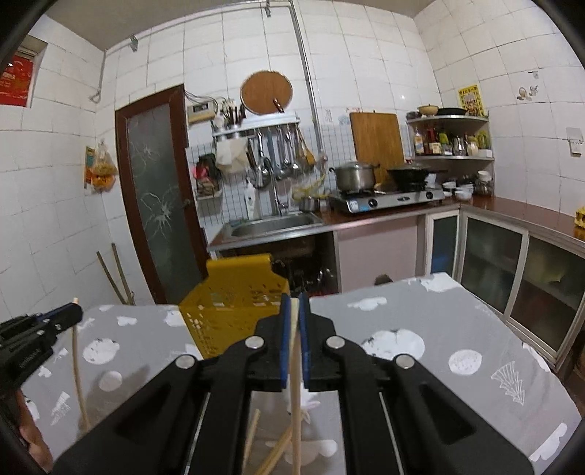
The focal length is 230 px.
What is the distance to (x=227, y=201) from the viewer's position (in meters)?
1.527

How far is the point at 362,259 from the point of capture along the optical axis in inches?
46.95

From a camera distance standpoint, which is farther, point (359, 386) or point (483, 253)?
point (483, 253)

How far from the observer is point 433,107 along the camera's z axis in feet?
4.085

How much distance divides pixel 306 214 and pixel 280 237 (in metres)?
0.416

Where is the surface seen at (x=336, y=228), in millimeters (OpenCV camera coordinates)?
(206, -55, 1056)

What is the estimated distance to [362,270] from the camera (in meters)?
1.214

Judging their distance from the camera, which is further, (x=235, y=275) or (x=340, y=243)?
(x=340, y=243)

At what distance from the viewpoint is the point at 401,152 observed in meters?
1.570

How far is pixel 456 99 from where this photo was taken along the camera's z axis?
1.316 m

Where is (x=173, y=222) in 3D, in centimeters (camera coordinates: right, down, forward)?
(-90.3, -13.2, 153.2)

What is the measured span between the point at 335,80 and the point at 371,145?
0.586 m

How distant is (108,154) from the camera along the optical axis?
3.999ft

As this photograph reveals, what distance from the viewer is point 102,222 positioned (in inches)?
53.08

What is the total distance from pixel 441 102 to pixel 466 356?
7.478 feet

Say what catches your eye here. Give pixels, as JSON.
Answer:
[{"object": "yellow holder", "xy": [234, 307]}]

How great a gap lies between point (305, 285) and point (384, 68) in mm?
1895

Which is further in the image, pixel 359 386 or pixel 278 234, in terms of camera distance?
pixel 278 234
